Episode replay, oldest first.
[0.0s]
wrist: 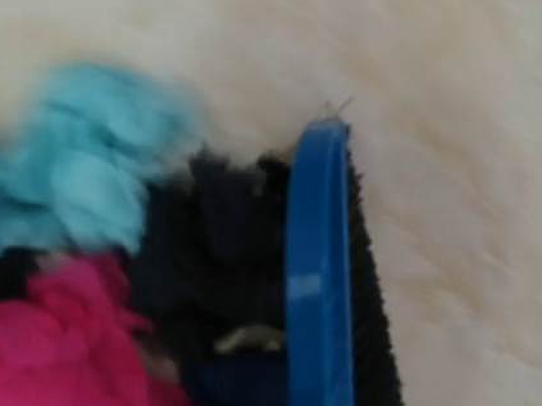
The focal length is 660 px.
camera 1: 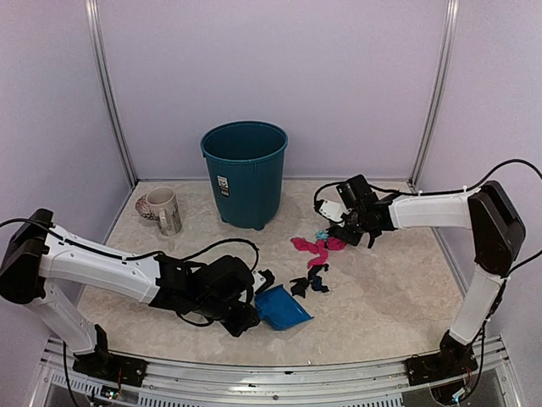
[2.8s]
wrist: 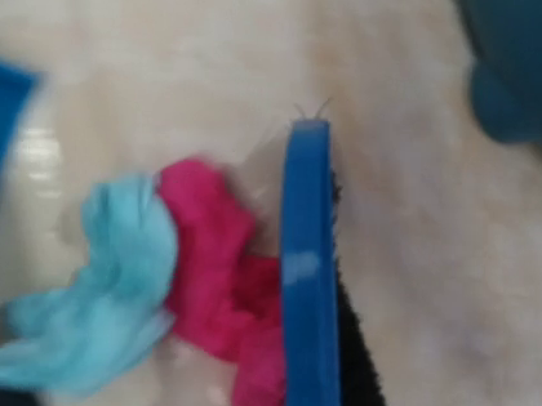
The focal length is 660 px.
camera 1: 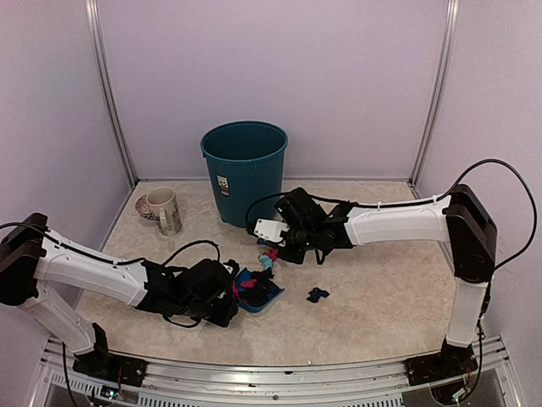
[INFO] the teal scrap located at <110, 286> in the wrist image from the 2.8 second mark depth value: 0.161 metres
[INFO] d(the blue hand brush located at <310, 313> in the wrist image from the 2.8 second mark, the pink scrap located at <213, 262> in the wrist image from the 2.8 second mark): 0.058 metres
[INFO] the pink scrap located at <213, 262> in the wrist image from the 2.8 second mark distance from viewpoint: 0.174 metres
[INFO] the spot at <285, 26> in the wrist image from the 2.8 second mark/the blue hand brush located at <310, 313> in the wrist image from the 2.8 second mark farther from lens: the spot at <285, 26> in the wrist image from the 2.8 second mark
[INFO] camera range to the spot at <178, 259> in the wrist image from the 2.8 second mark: 0.173 metres
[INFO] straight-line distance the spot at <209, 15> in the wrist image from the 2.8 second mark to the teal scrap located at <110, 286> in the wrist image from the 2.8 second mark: 0.085 metres
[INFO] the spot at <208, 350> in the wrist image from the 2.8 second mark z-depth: 0.179 metres
